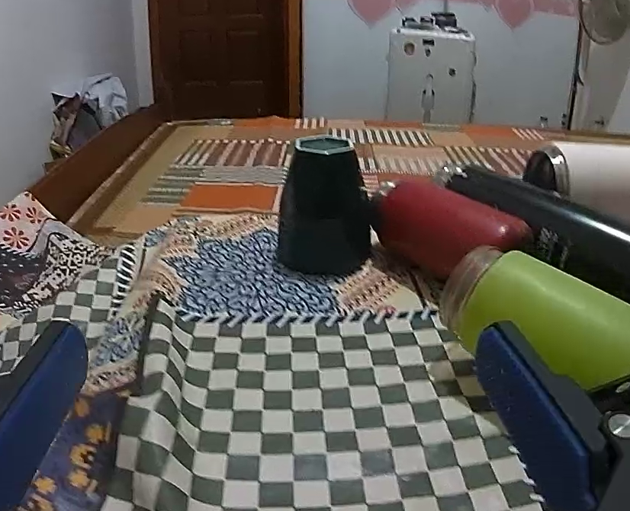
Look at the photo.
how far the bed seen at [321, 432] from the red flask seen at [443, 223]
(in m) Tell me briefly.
~0.159 metres

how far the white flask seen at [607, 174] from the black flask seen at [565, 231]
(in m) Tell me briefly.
~0.099 metres

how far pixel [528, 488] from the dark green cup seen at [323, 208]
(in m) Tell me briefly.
~0.222 metres

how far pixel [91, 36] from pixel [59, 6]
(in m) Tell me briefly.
~0.342 metres

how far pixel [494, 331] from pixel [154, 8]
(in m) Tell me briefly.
~2.908 metres

